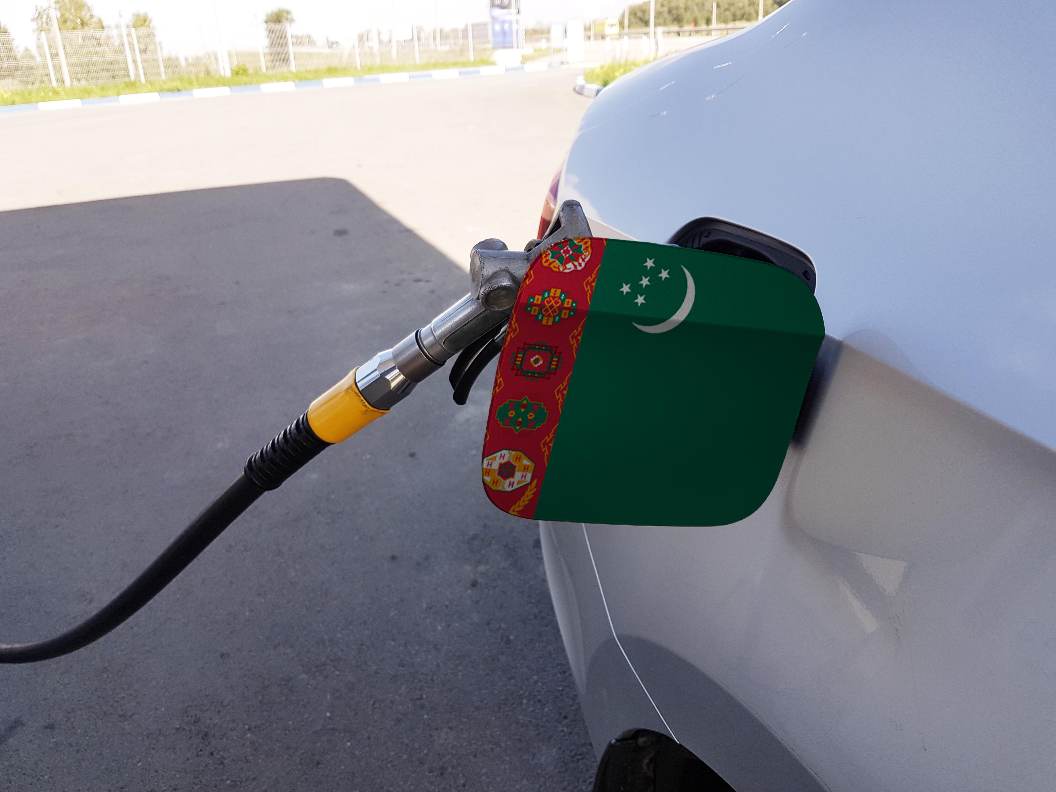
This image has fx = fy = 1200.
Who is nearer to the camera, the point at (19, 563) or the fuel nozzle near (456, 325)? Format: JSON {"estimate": "fuel nozzle near (456, 325)"}
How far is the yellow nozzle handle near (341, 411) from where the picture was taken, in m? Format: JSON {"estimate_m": 0.848}
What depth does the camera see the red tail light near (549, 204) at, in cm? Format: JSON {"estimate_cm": 114.9}
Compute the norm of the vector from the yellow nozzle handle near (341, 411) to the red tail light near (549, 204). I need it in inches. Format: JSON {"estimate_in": 15.3}
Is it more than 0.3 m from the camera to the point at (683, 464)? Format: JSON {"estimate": true}
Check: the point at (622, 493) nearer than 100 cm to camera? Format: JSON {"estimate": true}
